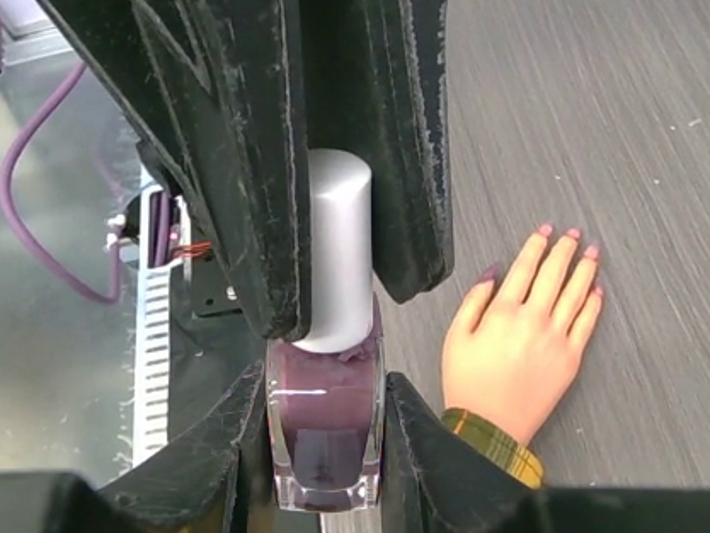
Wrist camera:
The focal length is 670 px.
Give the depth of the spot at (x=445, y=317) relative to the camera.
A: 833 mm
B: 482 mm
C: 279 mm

B

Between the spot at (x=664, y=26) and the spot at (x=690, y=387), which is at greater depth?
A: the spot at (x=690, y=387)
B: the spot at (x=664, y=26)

B

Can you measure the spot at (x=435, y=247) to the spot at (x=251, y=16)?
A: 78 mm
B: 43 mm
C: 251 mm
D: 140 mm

B

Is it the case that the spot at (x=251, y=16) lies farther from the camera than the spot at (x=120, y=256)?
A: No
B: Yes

A

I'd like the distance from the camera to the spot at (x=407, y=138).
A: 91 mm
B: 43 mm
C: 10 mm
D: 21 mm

A

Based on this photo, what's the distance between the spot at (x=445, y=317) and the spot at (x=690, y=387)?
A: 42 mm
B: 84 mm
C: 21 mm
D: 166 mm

D

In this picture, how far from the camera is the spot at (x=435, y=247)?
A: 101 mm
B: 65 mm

A

